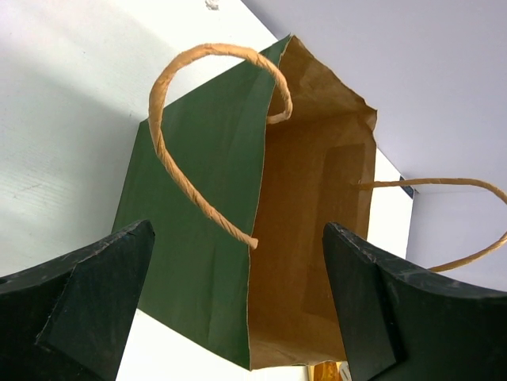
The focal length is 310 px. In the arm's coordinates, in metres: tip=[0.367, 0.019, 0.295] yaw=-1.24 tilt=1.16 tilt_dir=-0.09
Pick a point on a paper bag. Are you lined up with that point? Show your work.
Paper bag: at (257, 307)
Spot straight below the gripper: (78, 227)
Gap right in the picture ≈ 0.112 m
Gap up in the picture ≈ -0.073 m
Picture right, in the arm's axes = (cos(yaw), sin(yaw)) = (cos(-1.24), sin(-1.24)) = (0.325, -0.946)
Picture up, in the arm's axes = (-sin(yaw), cos(yaw)) = (0.946, 0.325)
Move = gap right · picture right + gap up · picture up = 0.112 · (0.325, -0.946) + (-0.073) · (0.946, 0.325) = (-0.033, -0.130) m
Target = tip + move = (0.367, 0.019) + (-0.033, -0.130) = (0.334, -0.111) m
Length of the move = √((-0.033)² + (-0.130)²) = 0.134 m
Lined up (within 0.02 m)? 0.134 ≥ 0.02, so no
